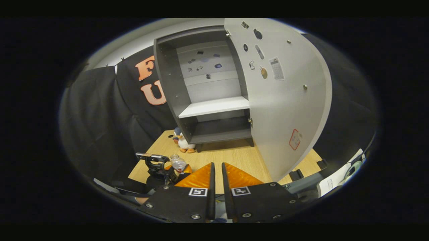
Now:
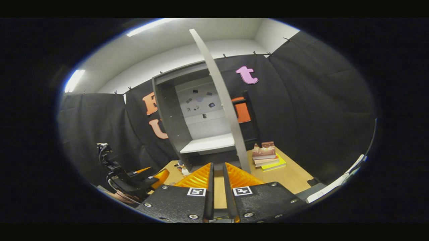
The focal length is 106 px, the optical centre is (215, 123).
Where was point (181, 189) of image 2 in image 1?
on the gripper
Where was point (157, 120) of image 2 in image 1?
[150, 85]
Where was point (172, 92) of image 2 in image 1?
[173, 53]
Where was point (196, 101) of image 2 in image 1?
[200, 62]
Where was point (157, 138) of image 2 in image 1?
[150, 105]
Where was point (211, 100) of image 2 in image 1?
[218, 62]
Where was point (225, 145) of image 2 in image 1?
[232, 108]
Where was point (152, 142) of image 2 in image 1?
[144, 110]
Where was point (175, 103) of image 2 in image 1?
[175, 63]
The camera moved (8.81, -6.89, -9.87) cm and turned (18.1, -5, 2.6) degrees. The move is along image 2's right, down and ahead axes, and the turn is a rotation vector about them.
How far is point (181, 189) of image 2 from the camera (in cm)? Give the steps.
Same point in image 1: it moves with the camera, so can't triangulate
Estimated depth ≈ 6.9 cm
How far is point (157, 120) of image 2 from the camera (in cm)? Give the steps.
Same point in image 1: (150, 85)
Lens distortion: too large to triangulate
Estimated depth ≈ 103.5 cm
